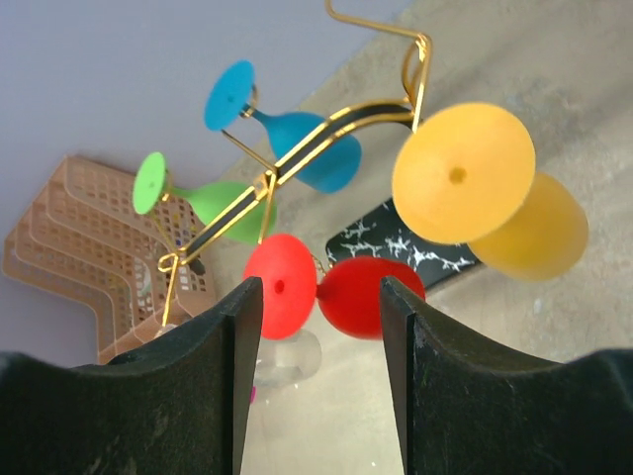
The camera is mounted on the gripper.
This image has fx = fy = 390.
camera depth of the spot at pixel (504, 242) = 25.2 cm
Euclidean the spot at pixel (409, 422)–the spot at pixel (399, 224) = 45.2 cm
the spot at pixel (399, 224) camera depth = 53.7 cm
